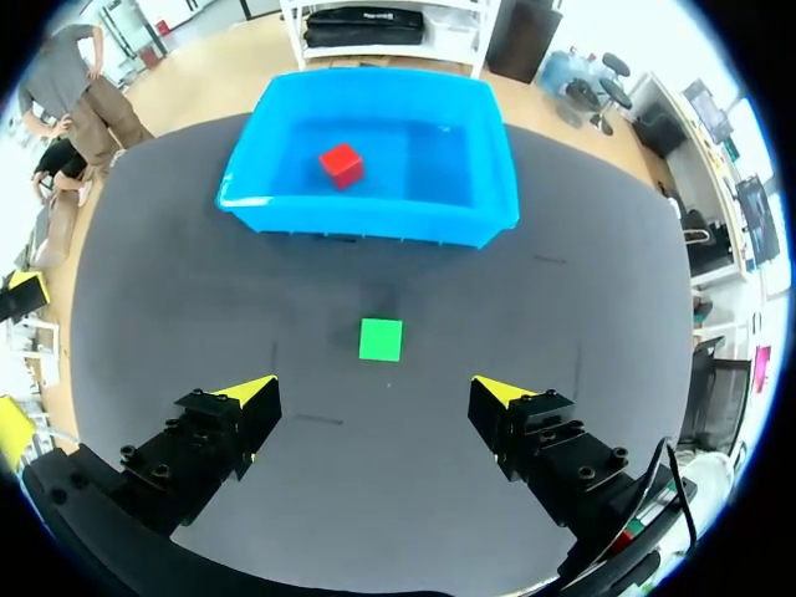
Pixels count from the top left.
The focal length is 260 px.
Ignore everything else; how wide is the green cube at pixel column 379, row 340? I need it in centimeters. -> The green cube at pixel column 379, row 340 has a width of 3.2cm.
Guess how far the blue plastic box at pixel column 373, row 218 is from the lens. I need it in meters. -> Relative to the camera, the blue plastic box at pixel column 373, row 218 sits at a depth of 0.186m.
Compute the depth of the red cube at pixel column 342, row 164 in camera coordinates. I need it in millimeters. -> The camera is separated from the red cube at pixel column 342, row 164 by 211mm.
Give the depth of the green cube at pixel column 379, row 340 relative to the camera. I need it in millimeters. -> In this image, the depth of the green cube at pixel column 379, row 340 is roughly 190mm.
